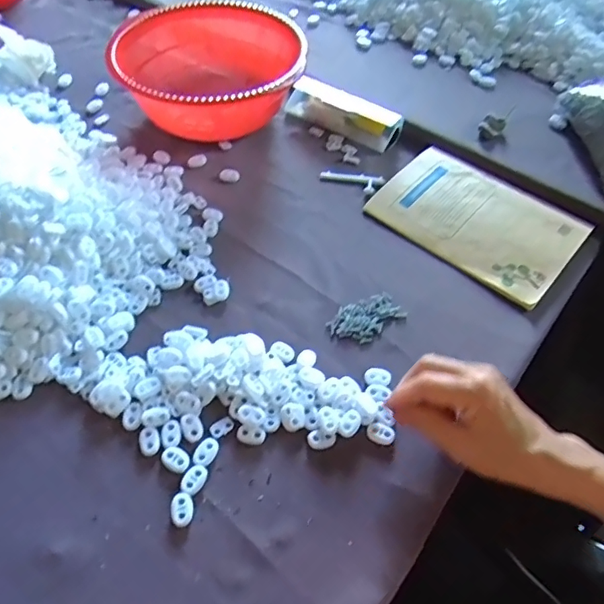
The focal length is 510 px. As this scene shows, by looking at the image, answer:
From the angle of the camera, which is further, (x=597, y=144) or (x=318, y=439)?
(x=597, y=144)

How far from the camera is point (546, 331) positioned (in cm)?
48.8

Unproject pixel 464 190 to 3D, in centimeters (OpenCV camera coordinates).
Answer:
(18.8, -12.9, 59.0)

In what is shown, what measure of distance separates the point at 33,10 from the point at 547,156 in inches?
34.41

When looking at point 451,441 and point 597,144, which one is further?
point 597,144

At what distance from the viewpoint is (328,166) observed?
628 millimetres

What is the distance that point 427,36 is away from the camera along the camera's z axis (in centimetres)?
79.3

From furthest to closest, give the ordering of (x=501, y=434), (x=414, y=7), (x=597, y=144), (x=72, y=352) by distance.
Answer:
1. (x=414, y=7)
2. (x=597, y=144)
3. (x=72, y=352)
4. (x=501, y=434)

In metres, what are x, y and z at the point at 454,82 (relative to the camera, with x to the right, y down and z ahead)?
(0.226, -0.324, 0.752)

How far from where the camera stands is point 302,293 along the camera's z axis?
510mm

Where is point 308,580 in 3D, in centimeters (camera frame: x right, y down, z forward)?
(0.5, 19.2, 35.0)

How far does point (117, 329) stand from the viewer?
45.9cm

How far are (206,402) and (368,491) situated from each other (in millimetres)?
147

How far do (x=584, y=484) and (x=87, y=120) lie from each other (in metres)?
0.687

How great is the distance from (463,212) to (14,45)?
0.637m

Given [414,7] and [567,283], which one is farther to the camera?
[414,7]

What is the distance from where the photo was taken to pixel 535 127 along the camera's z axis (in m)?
0.679

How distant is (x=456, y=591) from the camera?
52.4 cm

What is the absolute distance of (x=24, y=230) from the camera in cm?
47.9

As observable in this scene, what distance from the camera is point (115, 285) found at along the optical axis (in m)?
0.491

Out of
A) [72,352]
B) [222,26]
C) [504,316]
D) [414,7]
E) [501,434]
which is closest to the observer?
[501,434]

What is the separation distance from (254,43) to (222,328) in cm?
46.3

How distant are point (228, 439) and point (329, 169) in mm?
355
